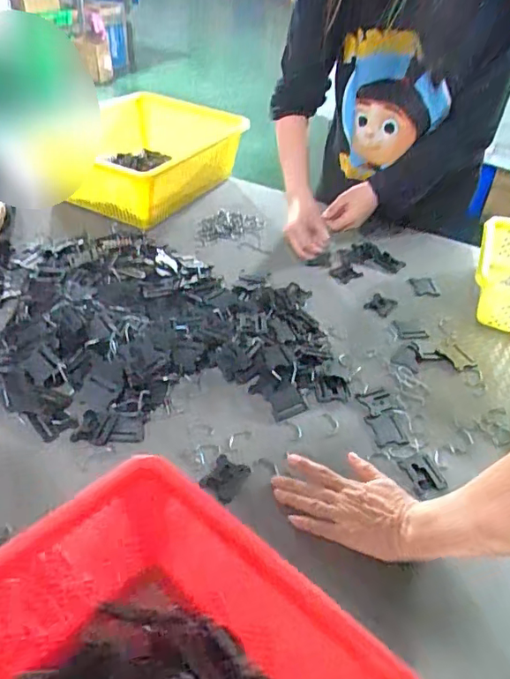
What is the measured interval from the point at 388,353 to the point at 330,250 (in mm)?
291

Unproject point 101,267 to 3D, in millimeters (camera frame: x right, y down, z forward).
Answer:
(-255, -120, 882)

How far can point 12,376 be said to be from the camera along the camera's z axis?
68.3 centimetres

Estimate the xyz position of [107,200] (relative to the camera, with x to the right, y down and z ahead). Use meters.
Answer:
(-0.295, -0.277, 1.056)

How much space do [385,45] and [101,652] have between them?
101.6 centimetres

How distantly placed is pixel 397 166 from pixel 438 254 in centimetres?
20.0

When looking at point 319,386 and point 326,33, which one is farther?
point 326,33

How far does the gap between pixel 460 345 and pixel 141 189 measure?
638 mm

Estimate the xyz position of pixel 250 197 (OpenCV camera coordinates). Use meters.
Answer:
(-0.011, -0.317, 1.186)

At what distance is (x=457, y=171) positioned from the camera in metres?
1.05

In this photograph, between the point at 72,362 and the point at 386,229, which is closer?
the point at 72,362

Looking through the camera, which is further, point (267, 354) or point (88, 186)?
point (88, 186)

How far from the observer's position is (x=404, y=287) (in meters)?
0.98

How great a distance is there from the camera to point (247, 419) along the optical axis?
0.69 meters

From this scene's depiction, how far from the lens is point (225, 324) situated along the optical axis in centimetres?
79.7

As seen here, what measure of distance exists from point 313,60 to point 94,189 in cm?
49.7

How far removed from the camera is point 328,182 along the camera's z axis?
130.0 centimetres

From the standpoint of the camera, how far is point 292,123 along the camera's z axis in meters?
1.12

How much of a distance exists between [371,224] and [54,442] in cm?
79.7

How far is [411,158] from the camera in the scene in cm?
105.8

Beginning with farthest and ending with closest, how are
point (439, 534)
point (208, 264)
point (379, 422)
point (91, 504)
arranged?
point (208, 264) > point (379, 422) > point (439, 534) > point (91, 504)

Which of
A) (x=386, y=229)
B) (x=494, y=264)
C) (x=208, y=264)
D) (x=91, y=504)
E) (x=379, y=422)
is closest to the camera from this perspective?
(x=91, y=504)

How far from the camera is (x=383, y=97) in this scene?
39.89 inches
